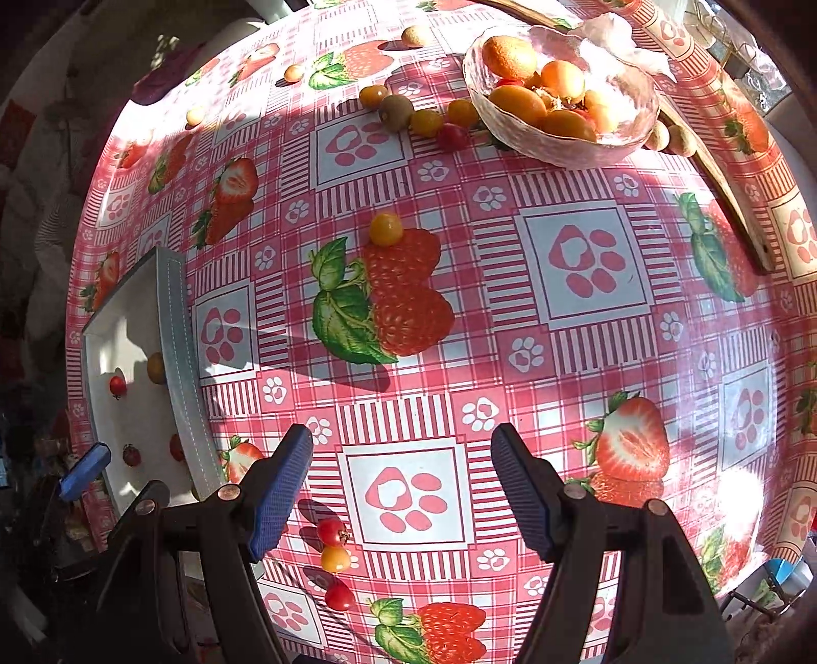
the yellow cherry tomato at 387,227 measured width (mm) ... 19
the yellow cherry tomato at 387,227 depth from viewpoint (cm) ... 17
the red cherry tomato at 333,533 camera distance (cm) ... 17
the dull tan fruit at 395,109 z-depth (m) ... 0.17
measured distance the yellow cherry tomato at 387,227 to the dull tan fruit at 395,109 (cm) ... 9
